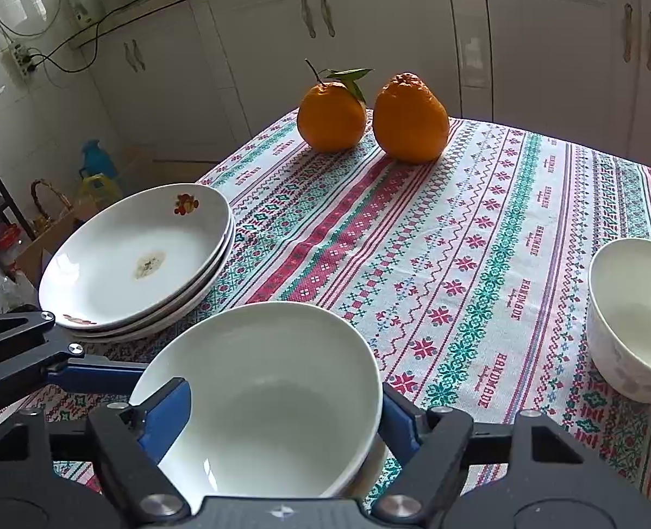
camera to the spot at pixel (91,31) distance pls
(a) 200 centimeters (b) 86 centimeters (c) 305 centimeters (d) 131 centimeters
(d)
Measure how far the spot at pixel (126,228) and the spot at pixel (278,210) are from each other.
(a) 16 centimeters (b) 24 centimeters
(a)
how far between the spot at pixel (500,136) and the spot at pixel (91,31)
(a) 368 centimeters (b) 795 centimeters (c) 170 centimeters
(c)
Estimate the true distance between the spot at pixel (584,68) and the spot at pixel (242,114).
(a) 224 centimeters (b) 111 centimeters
(b)
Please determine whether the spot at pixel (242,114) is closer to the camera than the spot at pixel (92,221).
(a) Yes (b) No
(b)
